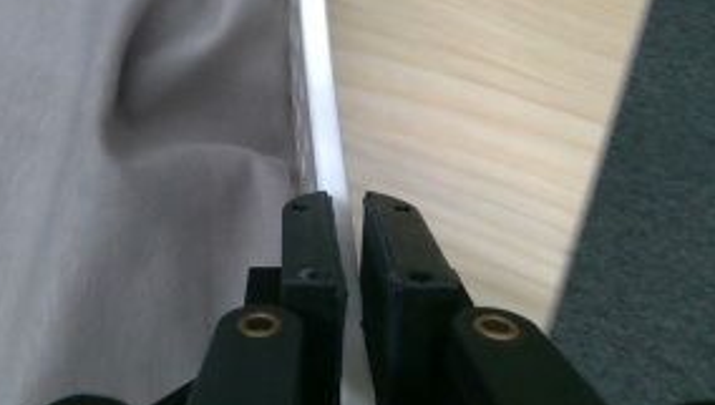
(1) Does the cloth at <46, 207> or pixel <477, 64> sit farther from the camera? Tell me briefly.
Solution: Looking at the cloth at <46, 207> and pixel <477, 64>, the one further back is pixel <477, 64>.
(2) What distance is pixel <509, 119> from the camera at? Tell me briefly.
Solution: Pixel <509, 119> is at a depth of 20.4 centimeters.
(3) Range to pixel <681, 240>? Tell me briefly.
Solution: Measured from the camera, pixel <681, 240> is 89.8 centimeters away.
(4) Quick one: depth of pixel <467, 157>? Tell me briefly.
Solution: Pixel <467, 157> sits 19.8 centimeters from the camera.
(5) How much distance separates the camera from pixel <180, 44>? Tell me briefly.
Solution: The z-distance from the camera to pixel <180, 44> is 19.4 centimeters.
